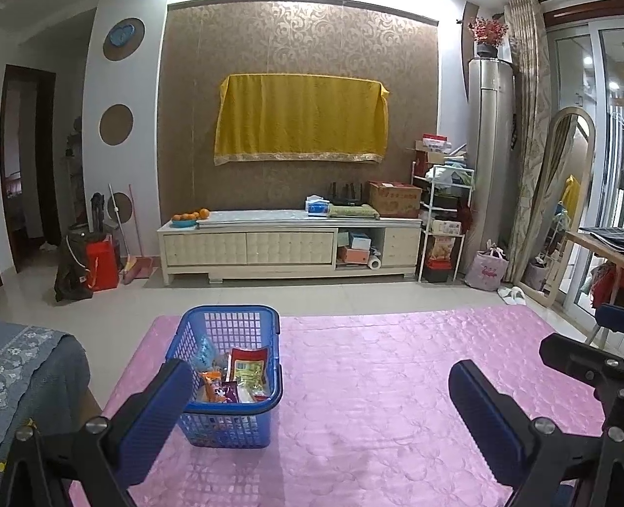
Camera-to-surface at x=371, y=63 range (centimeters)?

188.2 cm

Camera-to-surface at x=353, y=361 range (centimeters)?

62.1 cm

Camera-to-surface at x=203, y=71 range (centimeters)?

176.1 cm

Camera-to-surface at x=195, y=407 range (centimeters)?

32.6 cm

